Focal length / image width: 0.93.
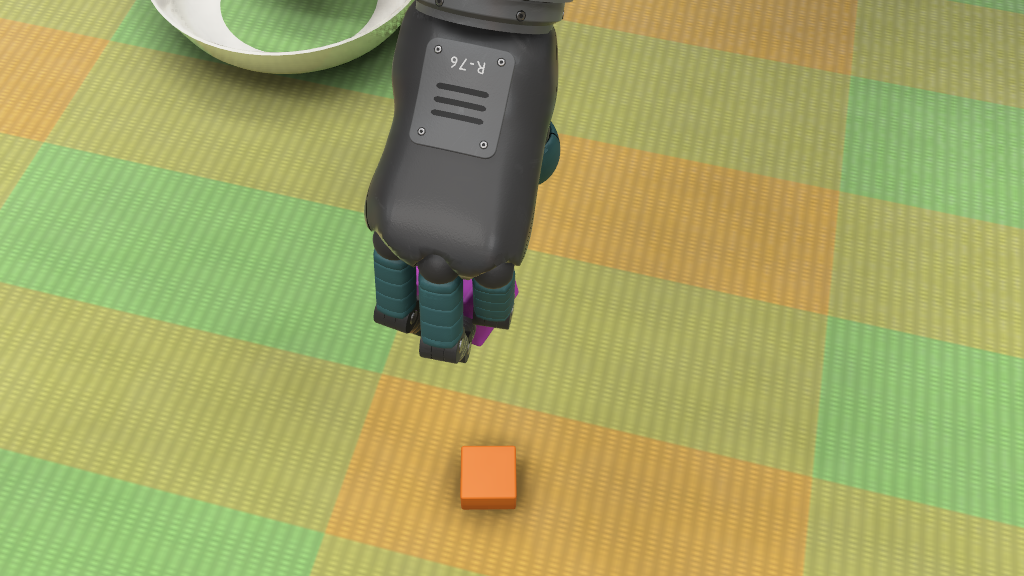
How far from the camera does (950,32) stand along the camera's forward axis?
0.906 meters

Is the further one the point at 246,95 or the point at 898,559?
the point at 246,95

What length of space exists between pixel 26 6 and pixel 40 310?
0.342m

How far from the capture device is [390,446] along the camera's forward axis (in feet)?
2.247

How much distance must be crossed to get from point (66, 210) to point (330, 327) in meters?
0.250

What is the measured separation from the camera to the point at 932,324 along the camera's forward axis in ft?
2.439

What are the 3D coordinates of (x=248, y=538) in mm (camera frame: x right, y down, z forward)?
(-179, 170, 649)

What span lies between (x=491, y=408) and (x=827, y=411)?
0.247 m

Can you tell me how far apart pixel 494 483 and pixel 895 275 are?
369mm

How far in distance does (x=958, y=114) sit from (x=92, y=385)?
2.486 ft

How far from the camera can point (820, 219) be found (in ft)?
2.601

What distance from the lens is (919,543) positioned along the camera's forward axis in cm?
65.5

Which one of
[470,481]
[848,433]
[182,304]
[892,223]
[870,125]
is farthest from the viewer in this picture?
[870,125]

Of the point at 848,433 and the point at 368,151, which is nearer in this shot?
the point at 848,433

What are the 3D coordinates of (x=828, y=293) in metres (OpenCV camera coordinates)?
(0.250, 0.004, 0.756)

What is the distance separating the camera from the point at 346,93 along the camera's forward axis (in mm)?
854

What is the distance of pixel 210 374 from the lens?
711 millimetres

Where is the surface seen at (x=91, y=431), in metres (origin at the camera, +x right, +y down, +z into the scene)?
(-0.302, 0.103, 0.687)

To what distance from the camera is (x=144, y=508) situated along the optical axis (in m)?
0.659

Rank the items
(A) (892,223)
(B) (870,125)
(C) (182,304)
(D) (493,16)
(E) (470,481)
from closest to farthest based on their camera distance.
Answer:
1. (D) (493,16)
2. (E) (470,481)
3. (C) (182,304)
4. (A) (892,223)
5. (B) (870,125)

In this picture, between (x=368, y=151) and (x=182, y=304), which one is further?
(x=368, y=151)

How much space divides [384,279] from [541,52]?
0.108 m

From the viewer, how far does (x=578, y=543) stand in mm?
651
